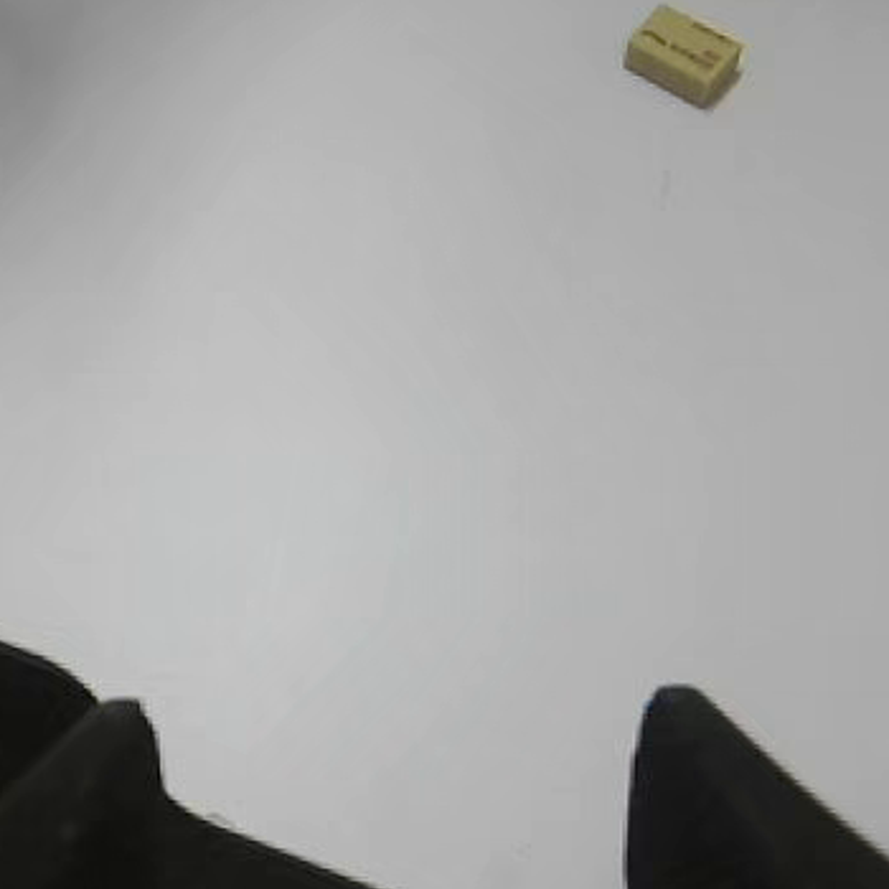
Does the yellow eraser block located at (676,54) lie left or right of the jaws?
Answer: right
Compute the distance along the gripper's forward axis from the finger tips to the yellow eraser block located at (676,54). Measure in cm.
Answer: 32.1
